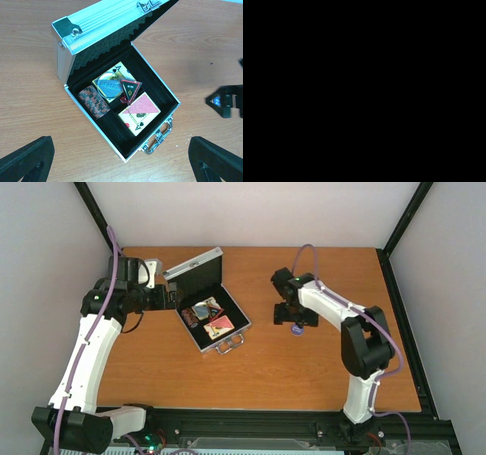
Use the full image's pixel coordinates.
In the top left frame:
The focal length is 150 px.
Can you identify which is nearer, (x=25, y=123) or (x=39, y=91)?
(x=25, y=123)

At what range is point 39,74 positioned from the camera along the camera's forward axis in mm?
337

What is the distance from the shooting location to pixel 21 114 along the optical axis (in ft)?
1.008

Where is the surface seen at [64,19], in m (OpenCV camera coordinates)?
(-0.046, -0.060, 0.122)

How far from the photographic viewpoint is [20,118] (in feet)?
1.002

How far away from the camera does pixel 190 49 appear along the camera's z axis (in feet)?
1.610

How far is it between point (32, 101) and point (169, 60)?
38.4 cm

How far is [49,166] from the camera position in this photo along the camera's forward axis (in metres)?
0.090

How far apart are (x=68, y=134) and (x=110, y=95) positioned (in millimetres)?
126

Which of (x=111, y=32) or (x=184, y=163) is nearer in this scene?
(x=111, y=32)

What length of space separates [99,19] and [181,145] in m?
0.377

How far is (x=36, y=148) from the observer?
7.6cm

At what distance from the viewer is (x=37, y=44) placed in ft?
1.157

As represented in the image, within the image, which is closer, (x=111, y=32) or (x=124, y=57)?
(x=111, y=32)

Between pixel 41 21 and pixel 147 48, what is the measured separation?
0.957 feet

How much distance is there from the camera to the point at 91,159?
322 mm

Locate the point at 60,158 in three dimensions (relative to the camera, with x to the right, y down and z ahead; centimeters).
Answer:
(-12.4, 13.8, 30.7)
